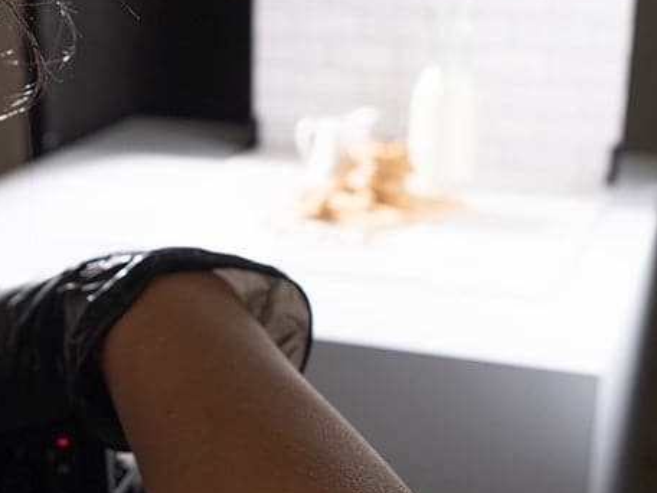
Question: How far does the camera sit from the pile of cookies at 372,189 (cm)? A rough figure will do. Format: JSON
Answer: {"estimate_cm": 256}

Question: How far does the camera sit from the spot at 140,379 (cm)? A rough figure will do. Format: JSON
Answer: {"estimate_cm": 145}

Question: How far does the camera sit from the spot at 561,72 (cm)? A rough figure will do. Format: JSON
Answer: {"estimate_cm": 304}

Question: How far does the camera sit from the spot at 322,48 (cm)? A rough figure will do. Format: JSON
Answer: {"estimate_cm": 320}

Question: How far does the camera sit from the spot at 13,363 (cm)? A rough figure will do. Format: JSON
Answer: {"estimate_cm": 154}

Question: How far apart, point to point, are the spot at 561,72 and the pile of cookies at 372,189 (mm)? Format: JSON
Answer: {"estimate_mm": 640}

